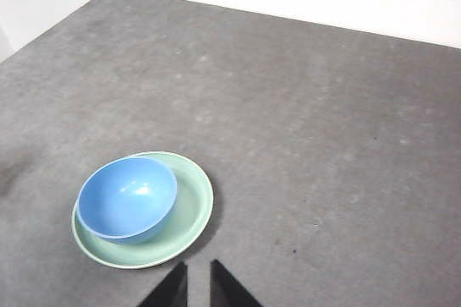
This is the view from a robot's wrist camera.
I'm about to grab the bowl. How wide is it (meters)? A rough figure will do. Leave out the unit.
0.13
Depth estimate for the bowl, please. In meters, please. A rough figure will do. Leave out the unit.
0.56
depth of the plate
In meters, please. A rough figure will do. Leave out the unit.
0.54
